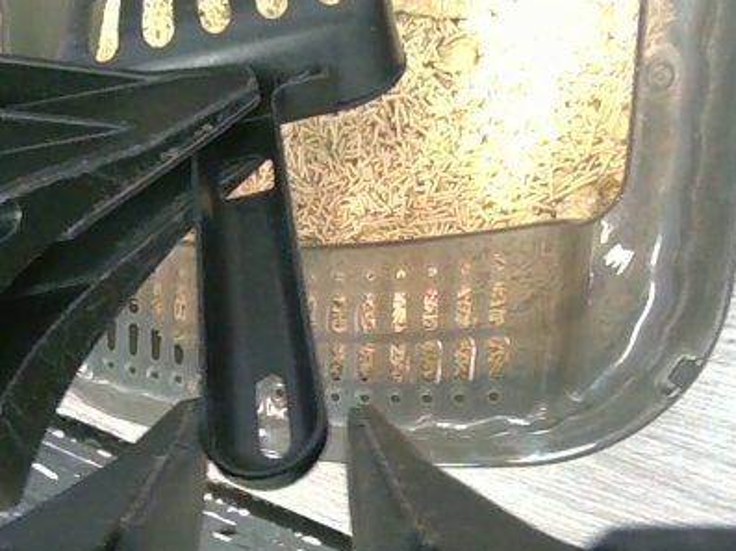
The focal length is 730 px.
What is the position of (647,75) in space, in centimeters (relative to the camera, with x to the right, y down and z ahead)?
(6.8, -4.8, 18.9)

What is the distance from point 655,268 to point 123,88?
144mm

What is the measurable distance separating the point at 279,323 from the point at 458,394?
0.09m

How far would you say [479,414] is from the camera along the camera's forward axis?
21.9 centimetres

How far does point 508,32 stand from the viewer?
0.27 meters

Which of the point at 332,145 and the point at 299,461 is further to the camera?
the point at 332,145

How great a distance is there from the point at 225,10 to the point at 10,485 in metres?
0.14

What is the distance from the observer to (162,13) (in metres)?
0.20

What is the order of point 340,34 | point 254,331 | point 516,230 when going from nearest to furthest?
1. point 254,331
2. point 340,34
3. point 516,230

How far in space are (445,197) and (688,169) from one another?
0.328 feet

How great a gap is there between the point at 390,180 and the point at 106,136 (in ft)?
0.44

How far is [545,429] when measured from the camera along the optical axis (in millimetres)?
214

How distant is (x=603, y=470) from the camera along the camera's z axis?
0.946 ft

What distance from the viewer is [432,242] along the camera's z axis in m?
0.23

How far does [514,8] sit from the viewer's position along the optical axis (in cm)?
26.6

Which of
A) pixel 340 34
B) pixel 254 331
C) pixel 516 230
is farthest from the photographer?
pixel 516 230

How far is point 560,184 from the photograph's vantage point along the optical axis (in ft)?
0.87

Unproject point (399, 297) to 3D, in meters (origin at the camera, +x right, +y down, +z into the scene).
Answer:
(0.009, 0.007, 0.228)

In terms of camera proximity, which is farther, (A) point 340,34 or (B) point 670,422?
(B) point 670,422

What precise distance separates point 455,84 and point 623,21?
0.190 ft

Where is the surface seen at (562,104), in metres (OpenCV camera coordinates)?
(0.066, -0.058, 0.264)

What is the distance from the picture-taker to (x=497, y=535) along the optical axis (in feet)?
0.26

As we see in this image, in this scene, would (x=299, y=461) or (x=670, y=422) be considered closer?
(x=299, y=461)
